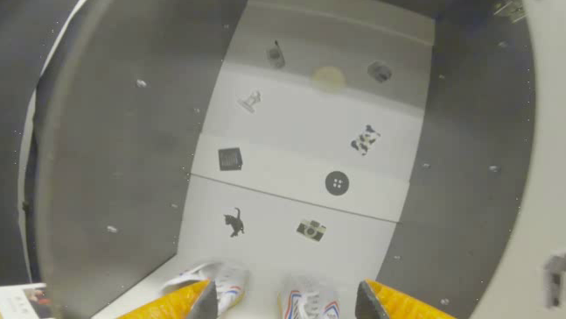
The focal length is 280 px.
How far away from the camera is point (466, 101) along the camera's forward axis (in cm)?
30.4

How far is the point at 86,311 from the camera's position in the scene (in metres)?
0.19

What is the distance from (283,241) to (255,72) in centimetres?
32.4

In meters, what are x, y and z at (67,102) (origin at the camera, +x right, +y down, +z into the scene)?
(-0.155, -0.050, 0.155)

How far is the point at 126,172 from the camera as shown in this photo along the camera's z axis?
259 mm

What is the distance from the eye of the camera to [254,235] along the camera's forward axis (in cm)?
43.8

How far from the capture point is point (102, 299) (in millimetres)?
223

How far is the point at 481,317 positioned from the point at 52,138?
380mm

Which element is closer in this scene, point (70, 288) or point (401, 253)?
point (70, 288)

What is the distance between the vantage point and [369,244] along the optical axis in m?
0.43

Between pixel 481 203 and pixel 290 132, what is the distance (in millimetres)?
305

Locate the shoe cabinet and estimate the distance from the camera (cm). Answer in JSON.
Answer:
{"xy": [129, 119], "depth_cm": 24.5}

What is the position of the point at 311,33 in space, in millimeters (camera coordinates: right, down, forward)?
(51, -260, 459)

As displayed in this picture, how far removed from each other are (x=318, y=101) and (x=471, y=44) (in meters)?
0.27

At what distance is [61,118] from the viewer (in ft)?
0.50

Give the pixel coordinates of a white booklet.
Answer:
(19,308)

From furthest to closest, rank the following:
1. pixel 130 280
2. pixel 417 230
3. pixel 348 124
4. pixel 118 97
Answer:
pixel 348 124 > pixel 417 230 > pixel 130 280 > pixel 118 97

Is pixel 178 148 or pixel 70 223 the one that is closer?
pixel 70 223

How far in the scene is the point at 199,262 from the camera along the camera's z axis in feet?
1.43
